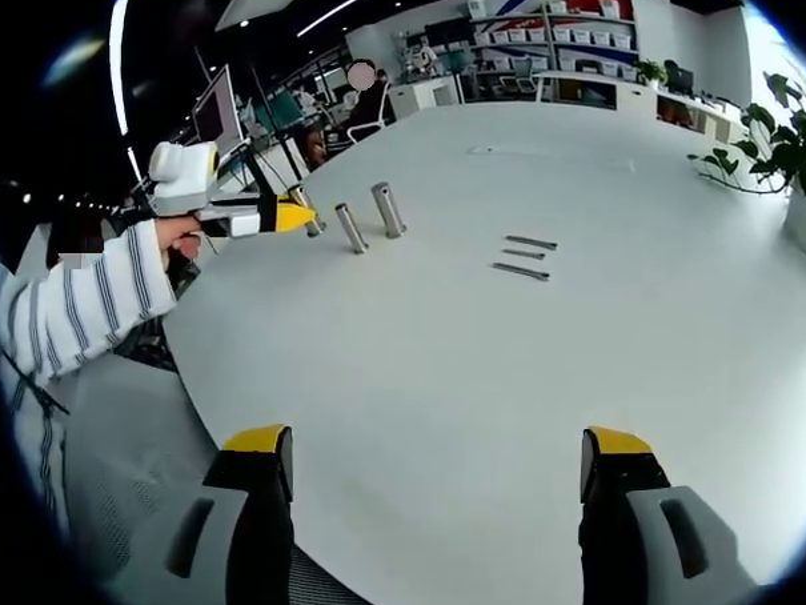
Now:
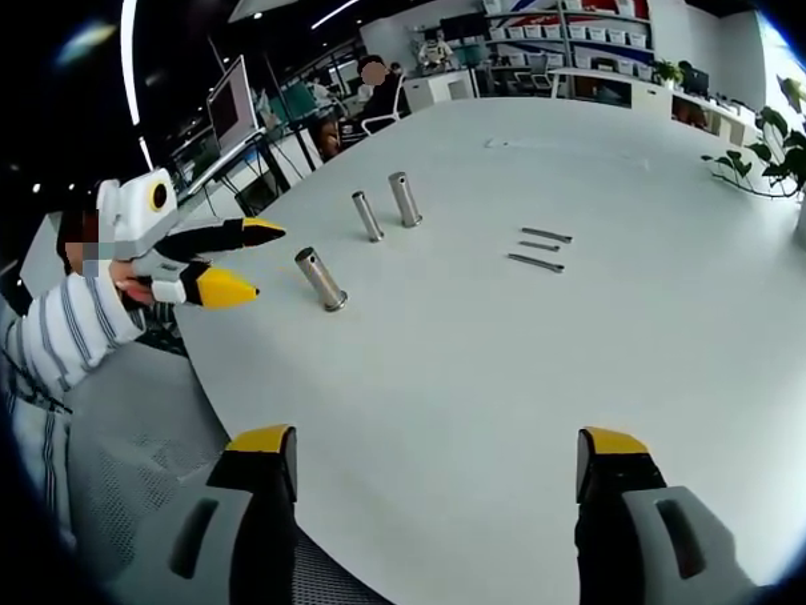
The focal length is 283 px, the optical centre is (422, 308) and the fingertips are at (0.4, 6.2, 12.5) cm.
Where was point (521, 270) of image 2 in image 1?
[507, 279]
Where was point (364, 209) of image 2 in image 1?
[347, 222]
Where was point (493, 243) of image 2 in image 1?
[479, 251]
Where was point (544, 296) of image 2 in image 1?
[532, 303]
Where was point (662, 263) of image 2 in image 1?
[652, 265]
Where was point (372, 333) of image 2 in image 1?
[359, 344]
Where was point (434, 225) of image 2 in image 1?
[420, 234]
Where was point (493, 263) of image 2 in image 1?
[479, 272]
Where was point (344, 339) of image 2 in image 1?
[332, 349]
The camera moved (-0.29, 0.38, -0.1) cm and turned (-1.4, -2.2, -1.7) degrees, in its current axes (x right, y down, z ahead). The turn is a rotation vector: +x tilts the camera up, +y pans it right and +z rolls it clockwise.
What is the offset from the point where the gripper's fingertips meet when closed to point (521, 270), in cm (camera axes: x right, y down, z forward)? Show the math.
Match in image 1: (507, 279)
Lens distortion: small
With the camera's turn undone = (507, 279) rotated by (1.4, 2.2, 1.7) degrees = (520, 274)
Disparity in y = 274 − 270 = 4 px, too small to triangulate
Depth by eye ≈ 23.5 cm
Right of the camera ≈ 8.6 cm
Down from the camera ≈ -3.3 cm
From the fingertips = (right, down, depth) − fingertips = (8.6, -3.3, 23.5) − (0.4, 6.2, 12.5) = (8.2, -9.5, 11.0) cm
Is that point where the fingertips would close? no
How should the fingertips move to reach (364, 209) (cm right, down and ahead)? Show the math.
Match in image 1: (347, 222)
Lens distortion: small
With the camera's turn undone = (347, 222) rotated by (1.4, 2.2, 1.7) degrees = (361, 213)
Disparity in y = 213 − 209 = 4 px, too small to triangulate
Depth by eye ≈ 29.2 cm
Right of the camera ≈ -6.4 cm
Down from the camera ≈ -10.8 cm
From the fingertips = (right, down, depth) − fingertips = (-6.4, -10.8, 29.2) − (0.4, 6.2, 12.5) = (-6.8, -17.0, 16.7) cm
Is that point where the fingertips would close? no
